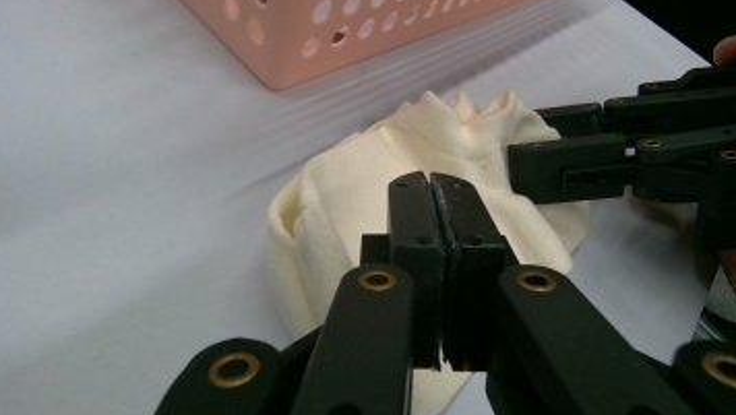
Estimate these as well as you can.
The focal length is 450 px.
Guess how far the surface at (528, 133) is from the lens. Use metres. Roughly is fine. around 0.18 m
For this image, is the surface at (298, 279) less than 0.062 m away from the camera? Answer yes or no. no
How far is the surface at (116, 38) from where the picture was taken? Use metres. Roughly is fine. around 0.17 m
How far away from the viewer does the surface at (288, 170) sit? Use metres. Roughly is fine. around 0.16 m
Camera-to-surface at (100, 372) range? Use metres. Roughly is fine. around 0.11 m
Which of these is closer to the viewer: the surface at (447, 83) or the surface at (261, 178)? the surface at (261, 178)
I'm wondering how far the surface at (261, 178) is from the surface at (116, 38). Use metres. Roughly is fine. around 0.08 m
